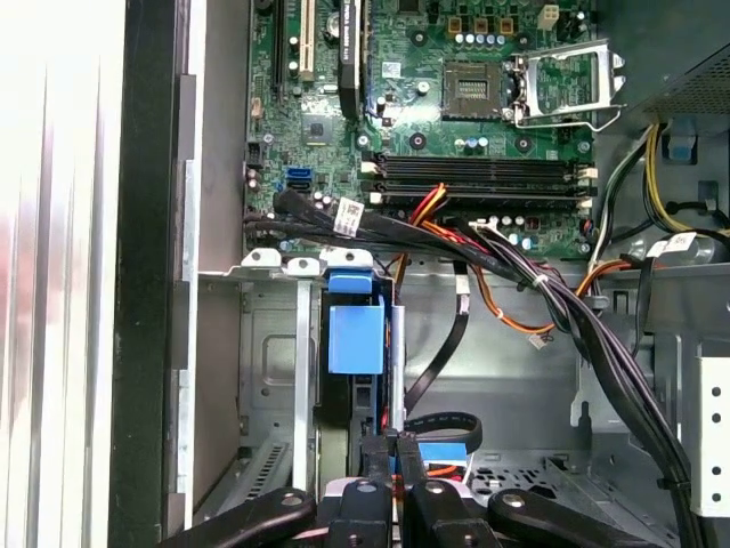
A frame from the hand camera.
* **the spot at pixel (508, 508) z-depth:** 105mm
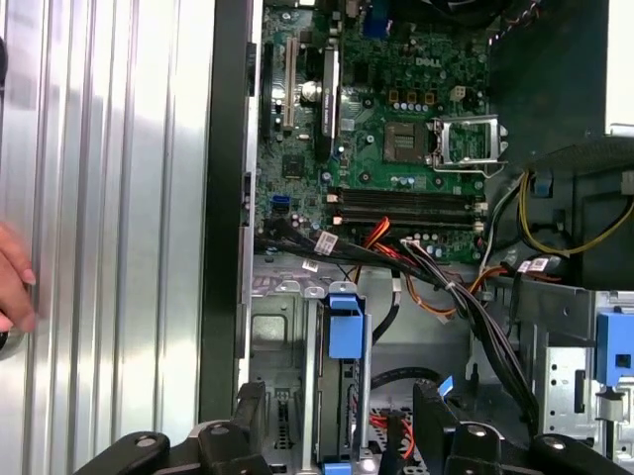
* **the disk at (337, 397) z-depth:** 247mm
